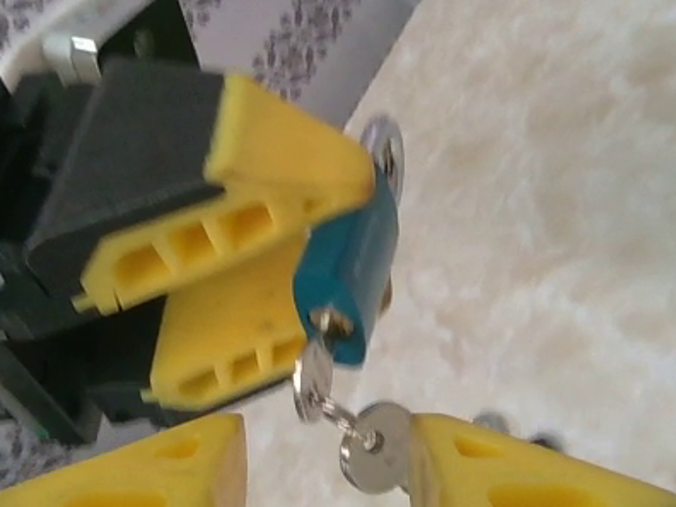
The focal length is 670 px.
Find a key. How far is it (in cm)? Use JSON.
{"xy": [374, 458], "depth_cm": 14.0}
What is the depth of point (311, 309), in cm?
14.6
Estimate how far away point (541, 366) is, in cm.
35.3
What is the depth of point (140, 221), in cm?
12.8
